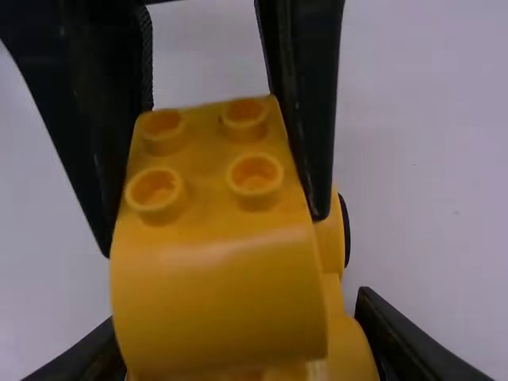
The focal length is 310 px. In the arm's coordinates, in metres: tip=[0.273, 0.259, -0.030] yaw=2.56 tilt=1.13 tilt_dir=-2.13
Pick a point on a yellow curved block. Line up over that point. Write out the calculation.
Yellow curved block: pixel (217, 290)
Going straight down, the gripper lands at: (257, 308)
Offset right in the picture: about -0.003 m
Offset up in the picture: about -0.014 m (measured parallel to the ground, though from here the point appears above the landing spot)
Picture right, in the arm's axes = (cos(yaw), sin(yaw)) = (cos(2.56), sin(2.56)) = (-0.836, 0.549)
Picture up, in the arm's axes = (-sin(yaw), cos(yaw)) = (-0.549, -0.836)
Move = offset right * picture right + offset up * picture up = -0.003 * (-0.836, 0.549) + (-0.014) * (-0.549, -0.836) = (0.010, 0.010) m
New position = tip + move = (0.273, 0.259) + (0.010, 0.010) = (0.283, 0.269) m
Length of the move = sqrt(0.010^2 + 0.010^2) = 0.014 m
Already lined up (within 0.02 m)? 0.014 < 0.02, so yes
